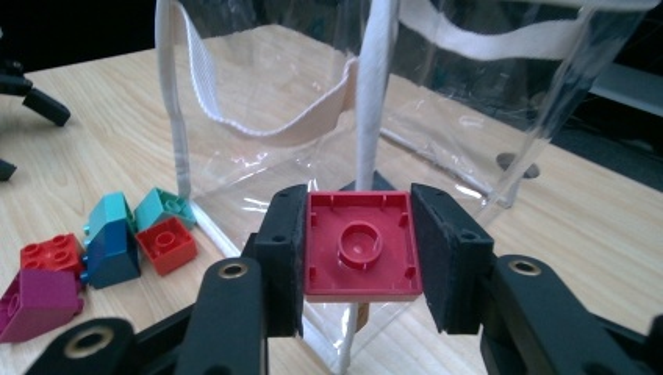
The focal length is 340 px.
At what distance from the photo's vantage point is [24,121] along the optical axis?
0.38 meters

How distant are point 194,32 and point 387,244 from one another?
0.17m

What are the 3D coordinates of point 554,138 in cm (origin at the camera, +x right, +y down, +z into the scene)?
(112.3, -24.8, 169.7)

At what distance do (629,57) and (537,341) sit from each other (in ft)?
6.77

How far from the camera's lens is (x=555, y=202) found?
35.5 cm

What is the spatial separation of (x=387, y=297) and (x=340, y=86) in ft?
0.30

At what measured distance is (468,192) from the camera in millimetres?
352

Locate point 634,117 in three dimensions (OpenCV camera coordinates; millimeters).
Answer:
(1513, -348, 1685)

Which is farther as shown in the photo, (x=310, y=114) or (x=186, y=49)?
(x=186, y=49)

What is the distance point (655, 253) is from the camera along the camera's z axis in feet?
1.02

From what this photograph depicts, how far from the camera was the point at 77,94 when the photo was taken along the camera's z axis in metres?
0.43

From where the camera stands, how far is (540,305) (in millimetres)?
58

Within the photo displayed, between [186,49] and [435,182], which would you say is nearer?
[186,49]

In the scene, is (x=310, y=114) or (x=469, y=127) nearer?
(x=310, y=114)

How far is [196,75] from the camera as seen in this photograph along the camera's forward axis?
0.18m

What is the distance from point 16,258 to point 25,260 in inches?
1.32

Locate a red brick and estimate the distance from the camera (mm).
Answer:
(360, 244), 98 mm

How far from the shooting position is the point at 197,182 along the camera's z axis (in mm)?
308
